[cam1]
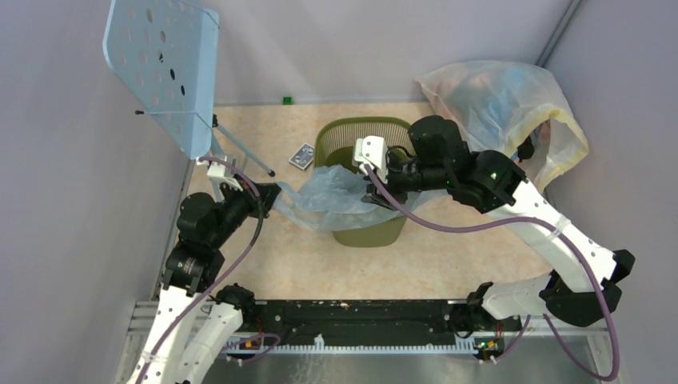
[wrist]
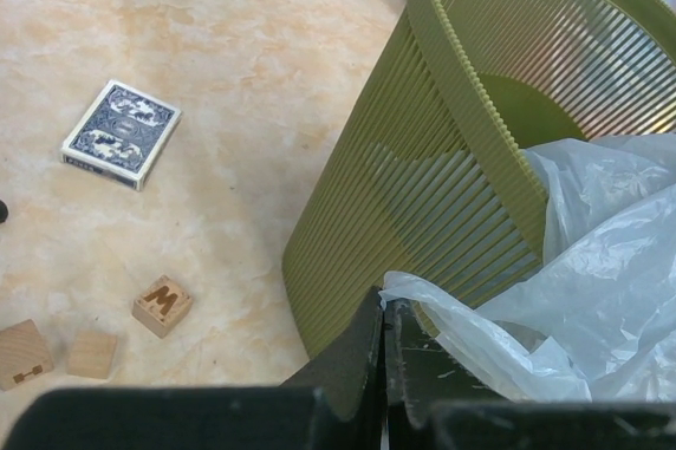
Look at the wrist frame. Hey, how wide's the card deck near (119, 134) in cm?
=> 6.8 centimeters
